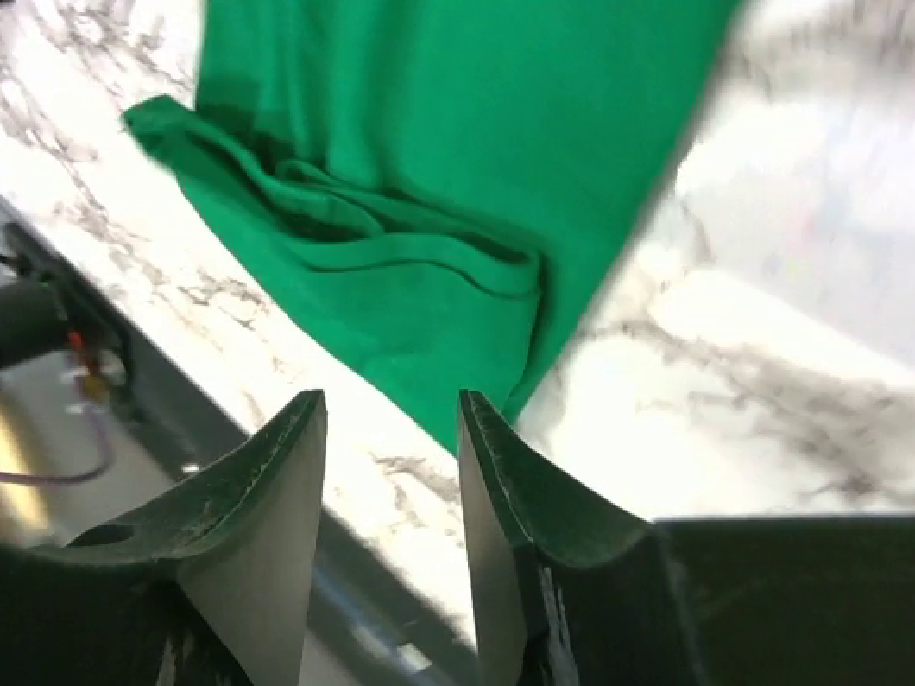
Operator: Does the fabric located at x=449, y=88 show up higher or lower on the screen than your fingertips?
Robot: Higher.
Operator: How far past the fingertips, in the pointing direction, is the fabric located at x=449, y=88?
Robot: About 103mm.
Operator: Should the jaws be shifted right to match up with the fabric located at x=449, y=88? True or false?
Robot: True.
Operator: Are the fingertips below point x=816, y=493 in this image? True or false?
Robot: False.
